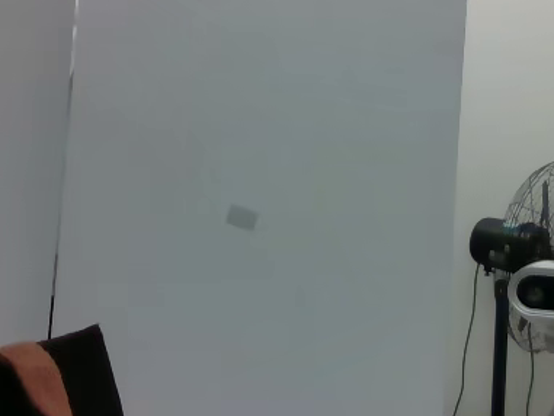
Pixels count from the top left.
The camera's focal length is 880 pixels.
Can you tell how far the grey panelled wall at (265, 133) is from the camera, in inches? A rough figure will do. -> Estimated at 35 in.
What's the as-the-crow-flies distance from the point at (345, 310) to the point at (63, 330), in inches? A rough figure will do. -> roughly 12 in
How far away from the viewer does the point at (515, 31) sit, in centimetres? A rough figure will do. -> 206 cm from the camera.
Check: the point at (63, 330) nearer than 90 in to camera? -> yes
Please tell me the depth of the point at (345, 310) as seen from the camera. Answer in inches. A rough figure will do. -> The camera is 34 in from the point at (345, 310).
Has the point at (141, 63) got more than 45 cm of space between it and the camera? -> yes
